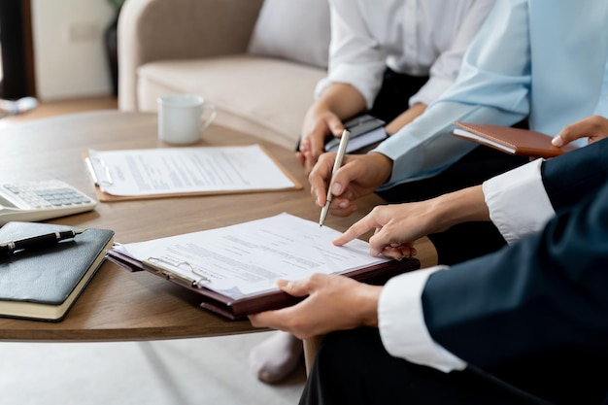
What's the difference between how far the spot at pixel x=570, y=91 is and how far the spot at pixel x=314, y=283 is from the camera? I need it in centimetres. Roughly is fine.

49

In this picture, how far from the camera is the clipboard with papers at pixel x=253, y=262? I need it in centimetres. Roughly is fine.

116

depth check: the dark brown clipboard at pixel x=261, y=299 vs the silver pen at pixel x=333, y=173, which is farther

silver pen

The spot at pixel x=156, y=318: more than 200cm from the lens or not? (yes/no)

No.

